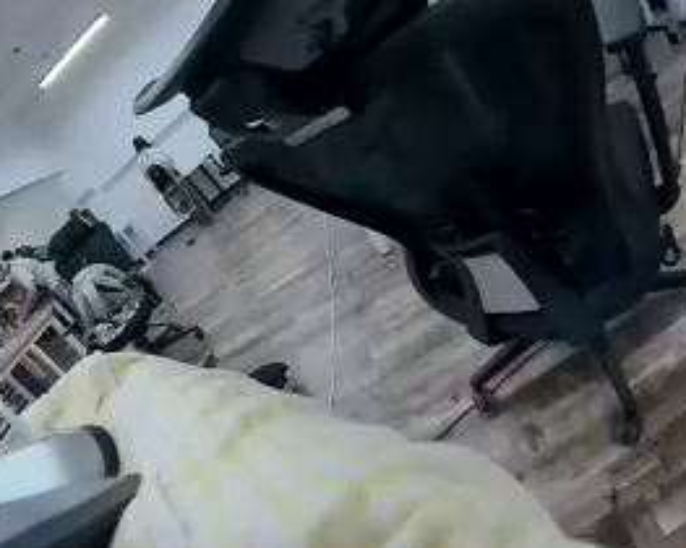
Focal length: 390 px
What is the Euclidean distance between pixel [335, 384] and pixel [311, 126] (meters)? ~1.155 meters.
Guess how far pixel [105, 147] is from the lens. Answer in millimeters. ~4494 millimeters.
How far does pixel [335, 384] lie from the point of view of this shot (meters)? ~1.420 meters.
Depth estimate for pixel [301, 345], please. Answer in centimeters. ~173.2 centimeters.
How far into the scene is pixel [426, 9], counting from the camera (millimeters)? ~317 millimeters.
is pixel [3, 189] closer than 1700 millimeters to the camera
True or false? False.
